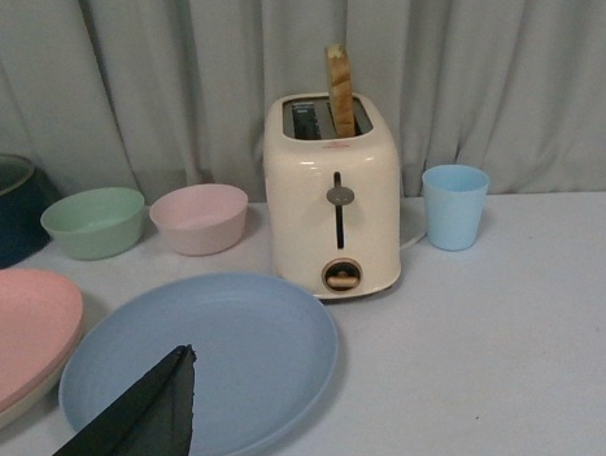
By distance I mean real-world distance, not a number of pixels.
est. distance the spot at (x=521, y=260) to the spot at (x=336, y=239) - 24.3 cm
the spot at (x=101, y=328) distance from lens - 48.9 cm
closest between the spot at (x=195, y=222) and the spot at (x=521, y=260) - the spot at (x=521, y=260)
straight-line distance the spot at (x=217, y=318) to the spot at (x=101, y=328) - 10.6 cm
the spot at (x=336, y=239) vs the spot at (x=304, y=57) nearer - the spot at (x=336, y=239)
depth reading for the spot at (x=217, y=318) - 52.4 cm
